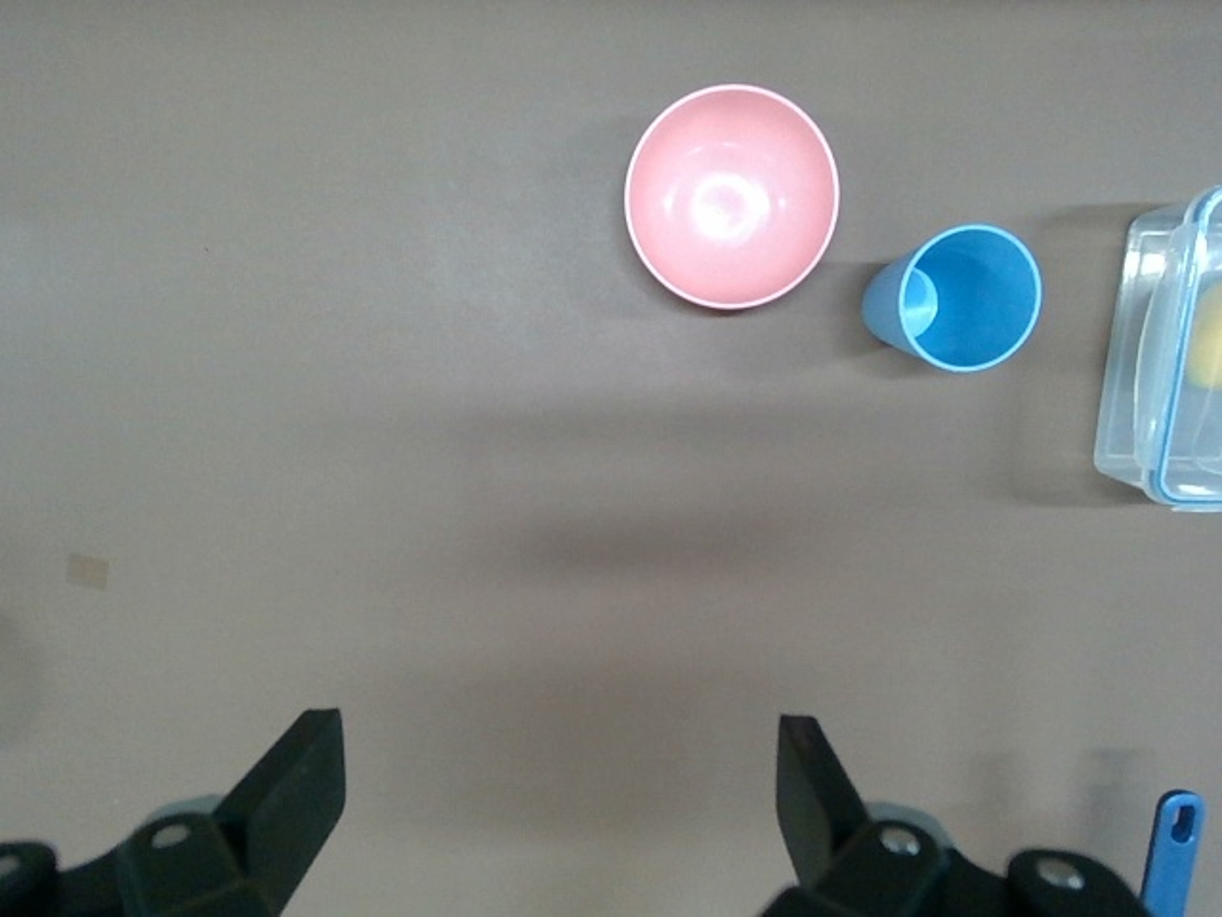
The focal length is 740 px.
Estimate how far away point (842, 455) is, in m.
0.55
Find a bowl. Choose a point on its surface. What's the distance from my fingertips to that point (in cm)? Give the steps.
Where the fingertips would meet: pixel (567, 730), depth ≈ 16.4 cm
Bowl: pixel (732, 190), depth ≈ 49.6 cm
Forward = object depth - fingertip depth = 49.6 - 16.4 = 33.2 cm
Right of the fingertips ≈ 8.9 cm
Down from the fingertips ≈ -24.2 cm
Straight-line distance = √(forward² + right² + down²) = √(33.2² + 8.9² + (-24.2)²) = 42.0 cm
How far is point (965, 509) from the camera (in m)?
0.55
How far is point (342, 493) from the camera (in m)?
0.55
